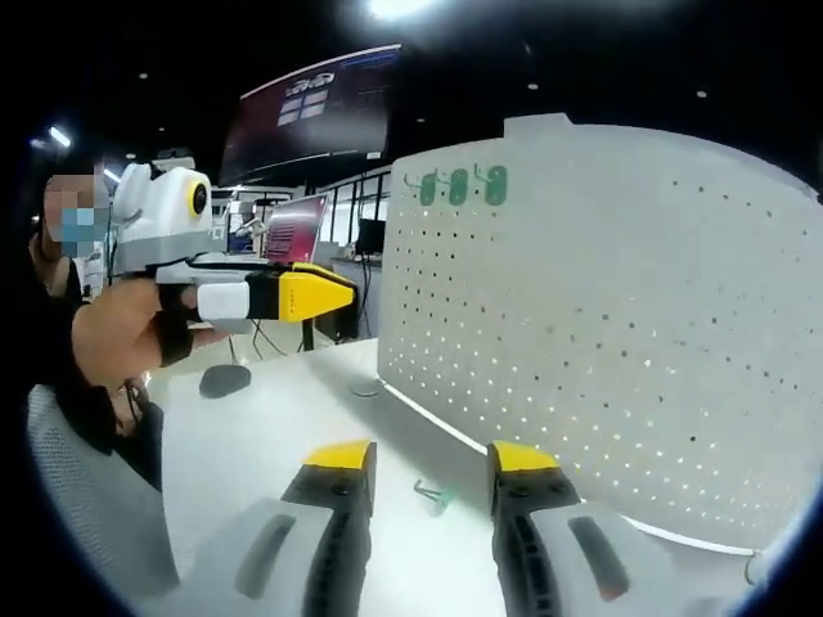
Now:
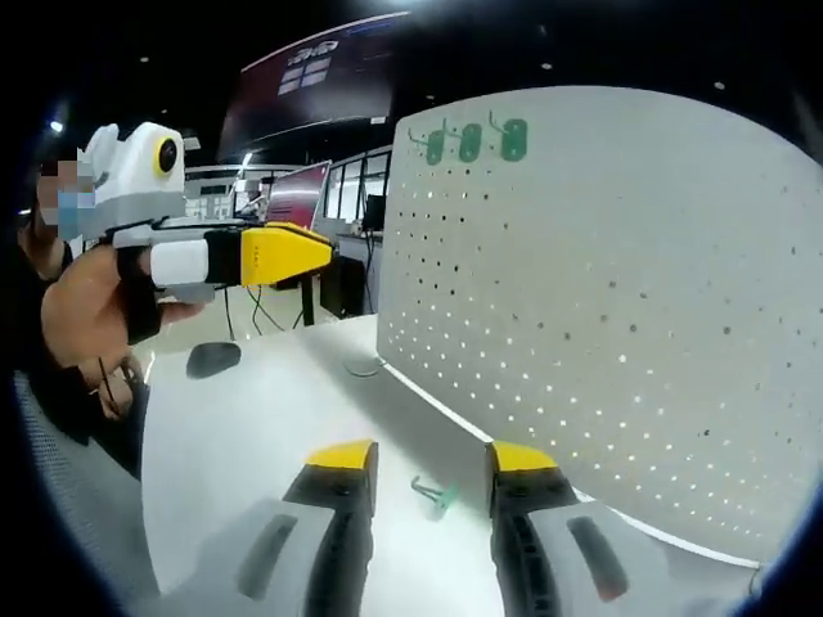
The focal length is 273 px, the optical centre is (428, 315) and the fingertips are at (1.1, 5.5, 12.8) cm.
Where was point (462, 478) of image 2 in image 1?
[458, 481]
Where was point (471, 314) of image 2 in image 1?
[462, 338]
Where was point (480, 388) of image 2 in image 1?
[471, 403]
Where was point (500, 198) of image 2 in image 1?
[486, 237]
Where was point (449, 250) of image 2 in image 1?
[442, 283]
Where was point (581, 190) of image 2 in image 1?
[555, 230]
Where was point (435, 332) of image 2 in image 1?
[430, 355]
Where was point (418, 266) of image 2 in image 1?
[414, 297]
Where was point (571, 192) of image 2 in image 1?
[546, 232]
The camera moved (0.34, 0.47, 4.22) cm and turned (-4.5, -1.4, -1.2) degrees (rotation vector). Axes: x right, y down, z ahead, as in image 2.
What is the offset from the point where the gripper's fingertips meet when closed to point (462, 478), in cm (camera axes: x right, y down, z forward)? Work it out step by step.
Same point in image 1: (458, 481)
Lens distortion: too large to triangulate
Depth by eye ≈ 23.2 cm
Right of the camera ≈ 3.4 cm
Down from the camera ≈ 16.0 cm
Offset = (right, down, depth) - fingertips = (3.4, 16.0, 23.2) - (1.1, 5.5, 12.8) = (2.3, 10.5, 10.4) cm
Is that point where the fingertips would close? no
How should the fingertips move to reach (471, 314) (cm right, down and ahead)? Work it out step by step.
Same point in image 1: (462, 338)
Lens distortion: small
With the camera's turn undone = (462, 338) rotated by (4.5, 1.4, 1.2) degrees = (468, 317)
Parallax in x = 468 - 471 = -3 px, too small to triangulate
Depth by eye ≈ 27.5 cm
Right of the camera = (x - centre x) × depth / focal length = (471 - 428) × 27.5 / 273 = 4.3 cm
Down from the camera = (y - centre y) × depth / focal length = (314 - 315) × 27.5 / 273 = -0.1 cm
Offset = (right, down, depth) - fingertips = (4.3, -0.1, 27.5) - (1.1, 5.5, 12.8) = (3.2, -5.6, 14.7) cm
Is that point where the fingertips would close? no
